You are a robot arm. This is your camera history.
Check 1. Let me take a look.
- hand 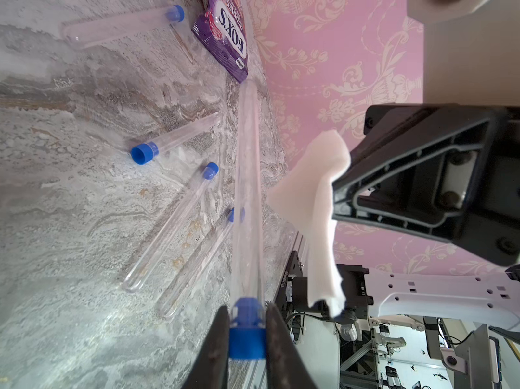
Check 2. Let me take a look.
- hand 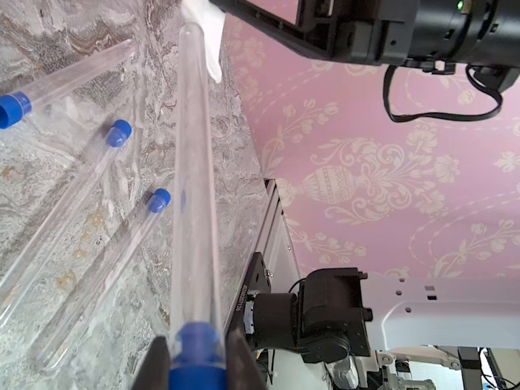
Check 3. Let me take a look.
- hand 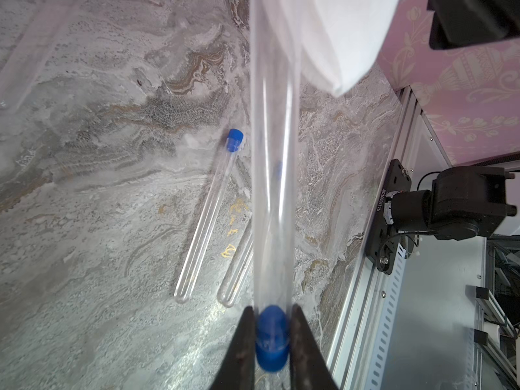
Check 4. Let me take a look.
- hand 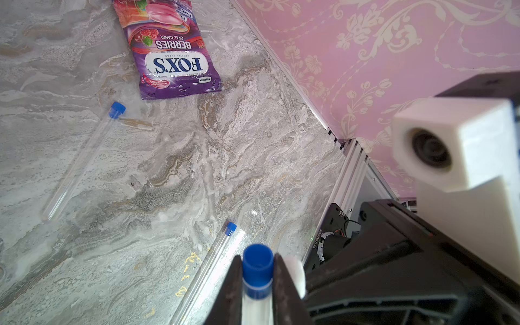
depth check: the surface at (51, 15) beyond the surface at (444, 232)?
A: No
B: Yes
B
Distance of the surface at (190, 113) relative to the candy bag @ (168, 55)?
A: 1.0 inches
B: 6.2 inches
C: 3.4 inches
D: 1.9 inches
C
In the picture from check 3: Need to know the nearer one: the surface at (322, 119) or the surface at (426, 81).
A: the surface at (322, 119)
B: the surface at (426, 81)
A
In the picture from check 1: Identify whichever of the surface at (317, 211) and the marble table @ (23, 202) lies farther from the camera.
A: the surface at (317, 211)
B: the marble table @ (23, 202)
B
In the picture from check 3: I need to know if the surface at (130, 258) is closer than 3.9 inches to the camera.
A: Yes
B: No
B
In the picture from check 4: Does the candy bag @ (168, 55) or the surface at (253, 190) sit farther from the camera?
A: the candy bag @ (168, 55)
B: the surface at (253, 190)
B
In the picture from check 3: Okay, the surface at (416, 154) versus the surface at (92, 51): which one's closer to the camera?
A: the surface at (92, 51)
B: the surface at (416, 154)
A
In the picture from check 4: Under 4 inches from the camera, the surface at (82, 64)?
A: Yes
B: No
B
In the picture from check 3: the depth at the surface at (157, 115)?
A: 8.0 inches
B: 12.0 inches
A
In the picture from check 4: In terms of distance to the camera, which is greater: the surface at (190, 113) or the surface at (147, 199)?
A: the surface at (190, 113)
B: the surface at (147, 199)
A
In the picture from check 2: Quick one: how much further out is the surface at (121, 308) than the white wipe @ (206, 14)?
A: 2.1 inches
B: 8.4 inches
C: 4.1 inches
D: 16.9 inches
A
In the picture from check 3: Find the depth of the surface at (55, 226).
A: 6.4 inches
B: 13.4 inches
A
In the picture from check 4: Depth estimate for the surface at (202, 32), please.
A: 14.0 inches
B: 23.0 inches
A
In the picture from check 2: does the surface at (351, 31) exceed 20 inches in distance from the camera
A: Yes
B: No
B
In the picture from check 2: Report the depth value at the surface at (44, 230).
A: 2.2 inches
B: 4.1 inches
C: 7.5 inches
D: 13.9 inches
C
